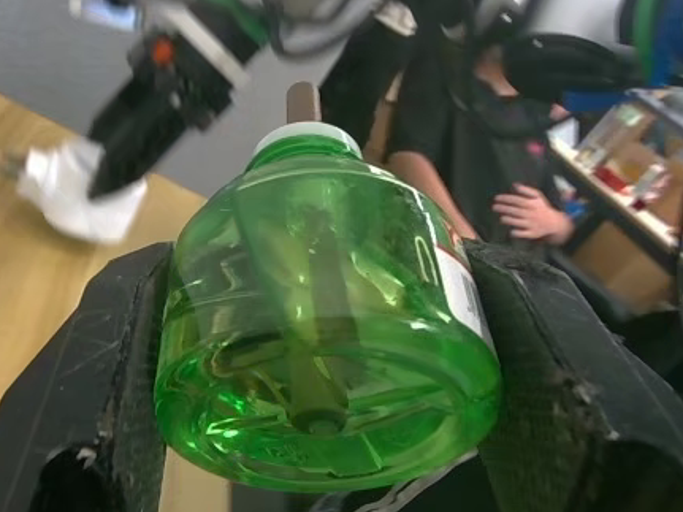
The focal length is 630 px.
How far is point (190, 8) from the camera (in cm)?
32.4
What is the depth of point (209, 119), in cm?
33.6
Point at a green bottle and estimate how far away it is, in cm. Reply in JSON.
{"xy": [330, 363], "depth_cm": 6.8}
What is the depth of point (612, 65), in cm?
30.9
